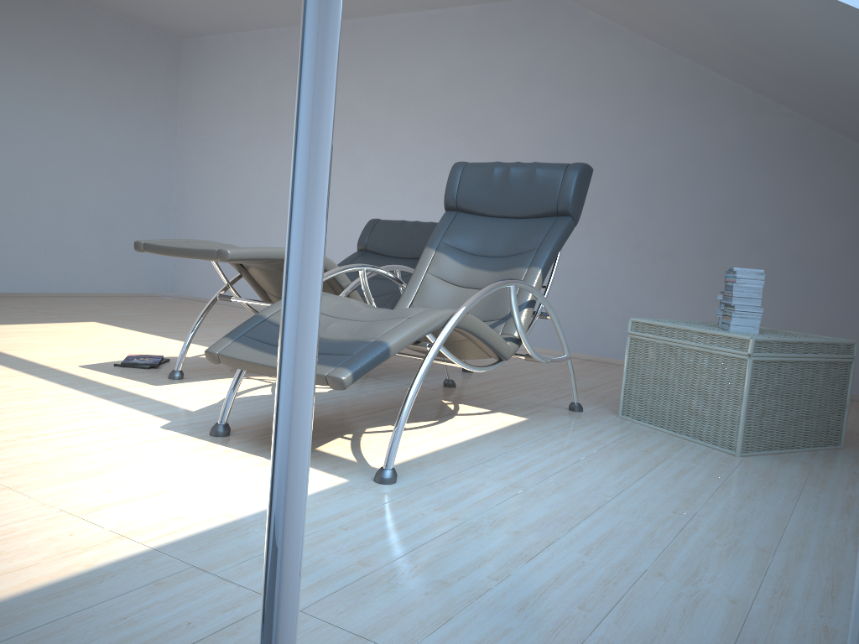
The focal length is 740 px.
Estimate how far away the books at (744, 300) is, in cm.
344.0
